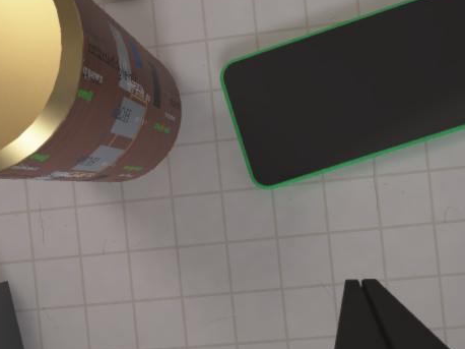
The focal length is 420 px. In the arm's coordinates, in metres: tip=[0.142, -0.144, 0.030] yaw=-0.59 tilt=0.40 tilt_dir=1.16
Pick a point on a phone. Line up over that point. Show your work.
Phone: at (375, 83)
Going straight down, the gripper lands at: (327, 237)
Offset right in the image ~ 0.025 m
Offset up in the image ~ 0.077 m
Image right, in the arm's axes = (cos(yaw), sin(yaw)) = (cos(-0.59), sin(-0.59)) = (0.831, -0.556)
Image up, in the arm's axes = (-sin(yaw), cos(yaw)) = (0.556, 0.831)
Move = offset right * image right + offset up * image up = 0.025 * (0.831, -0.556) + 0.077 * (0.556, 0.831) = (0.064, 0.050) m
Goal = tip + move = (0.142, -0.144) + (0.064, 0.050) = (0.206, -0.094) m
Distance to move = sqrt(0.064**2 + 0.050**2) = 0.081 m
Lined up before the move (within 0.02 m)? 0.081 >= 0.02, so no
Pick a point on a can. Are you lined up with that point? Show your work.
Can: at (66, 79)
Going straight down, the gripper lands at: (327, 237)
Offset right in the image ~ -0.078 m
Offset up in the image ~ 0.059 m
Image right, in the arm's axes = (cos(yaw), sin(yaw)) = (cos(-0.59), sin(-0.59)) = (0.831, -0.556)
Image up, in the arm's axes = (-sin(yaw), cos(yaw)) = (0.556, 0.831)
Move = offset right * image right + offset up * image up = -0.078 * (0.831, -0.556) + 0.059 * (0.556, 0.831) = (-0.032, 0.092) m
Goal = tip + move = (0.142, -0.144) + (-0.032, 0.092) = (0.110, -0.052) m
Distance to move = sqrt((-0.032)**2 + 0.092**2) = 0.097 m
Lined up (within 0.02 m)? 0.097 >= 0.02, so no
